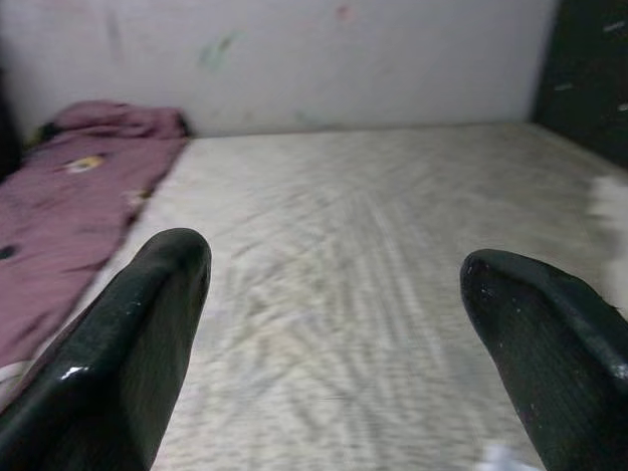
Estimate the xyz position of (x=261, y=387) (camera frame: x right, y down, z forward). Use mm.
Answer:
(-67, 195, 523)

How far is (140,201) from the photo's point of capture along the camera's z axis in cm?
94.5

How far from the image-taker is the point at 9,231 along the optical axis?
0.84 metres

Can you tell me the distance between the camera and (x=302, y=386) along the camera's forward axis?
1.713ft

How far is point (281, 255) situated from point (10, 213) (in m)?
0.63

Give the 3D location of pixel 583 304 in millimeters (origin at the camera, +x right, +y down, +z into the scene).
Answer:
(44, 11, 66)

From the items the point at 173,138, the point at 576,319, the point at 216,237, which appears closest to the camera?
the point at 576,319

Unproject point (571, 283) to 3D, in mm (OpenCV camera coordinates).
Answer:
(45, 8, 71)

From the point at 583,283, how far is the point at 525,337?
0.01 meters

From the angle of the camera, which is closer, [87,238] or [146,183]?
[87,238]

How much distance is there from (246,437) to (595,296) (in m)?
0.47

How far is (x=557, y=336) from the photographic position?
66 mm

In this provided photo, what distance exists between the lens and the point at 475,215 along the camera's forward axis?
883mm

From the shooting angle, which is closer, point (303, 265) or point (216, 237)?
point (303, 265)

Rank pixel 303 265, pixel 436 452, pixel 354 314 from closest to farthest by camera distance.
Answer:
pixel 436 452, pixel 354 314, pixel 303 265

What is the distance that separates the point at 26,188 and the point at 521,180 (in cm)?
122.7

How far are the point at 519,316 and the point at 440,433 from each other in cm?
45.1

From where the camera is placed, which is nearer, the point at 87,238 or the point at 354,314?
the point at 354,314

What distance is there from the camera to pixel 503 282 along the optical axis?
81 millimetres

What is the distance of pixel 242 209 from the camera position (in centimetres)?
92.7

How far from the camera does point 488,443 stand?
450mm

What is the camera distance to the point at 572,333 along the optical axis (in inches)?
2.47

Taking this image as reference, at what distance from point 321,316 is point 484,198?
54.5 cm
